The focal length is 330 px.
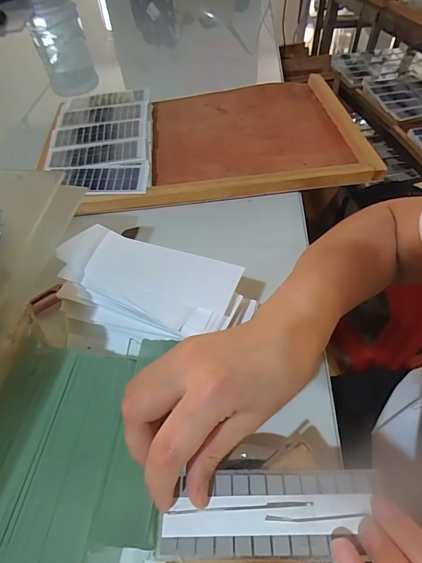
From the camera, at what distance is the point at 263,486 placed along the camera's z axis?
0.20 metres

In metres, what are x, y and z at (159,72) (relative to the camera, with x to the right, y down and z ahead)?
(-0.111, -0.453, 0.725)

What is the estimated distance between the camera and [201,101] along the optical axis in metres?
0.60

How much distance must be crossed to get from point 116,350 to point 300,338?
0.589 feet

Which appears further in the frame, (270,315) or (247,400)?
(270,315)

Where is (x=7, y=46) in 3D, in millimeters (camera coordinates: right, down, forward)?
(-835, -967, 1377)

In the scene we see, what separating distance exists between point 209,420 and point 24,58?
1812 millimetres

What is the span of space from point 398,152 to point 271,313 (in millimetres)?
1572

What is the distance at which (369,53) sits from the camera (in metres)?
1.48

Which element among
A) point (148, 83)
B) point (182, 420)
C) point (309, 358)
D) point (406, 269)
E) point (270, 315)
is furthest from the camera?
point (148, 83)

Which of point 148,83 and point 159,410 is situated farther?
point 148,83

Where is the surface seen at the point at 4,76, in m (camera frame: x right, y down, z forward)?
(-0.913, -0.909, 1.483)

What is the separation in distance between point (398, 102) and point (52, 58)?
1.44m

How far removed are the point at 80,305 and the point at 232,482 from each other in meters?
0.21

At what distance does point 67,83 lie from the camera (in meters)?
1.59

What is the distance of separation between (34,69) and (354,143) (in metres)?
1.60

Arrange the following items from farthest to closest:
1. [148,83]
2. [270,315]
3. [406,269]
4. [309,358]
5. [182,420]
1. [148,83]
2. [406,269]
3. [270,315]
4. [309,358]
5. [182,420]

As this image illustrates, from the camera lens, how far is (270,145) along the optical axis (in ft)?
1.71

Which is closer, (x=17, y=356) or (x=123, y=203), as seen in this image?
(x=17, y=356)

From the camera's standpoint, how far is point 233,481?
8.15 inches

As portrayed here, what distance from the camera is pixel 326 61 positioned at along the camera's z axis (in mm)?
1349

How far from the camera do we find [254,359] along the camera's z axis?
0.647 feet

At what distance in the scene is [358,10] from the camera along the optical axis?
1307mm
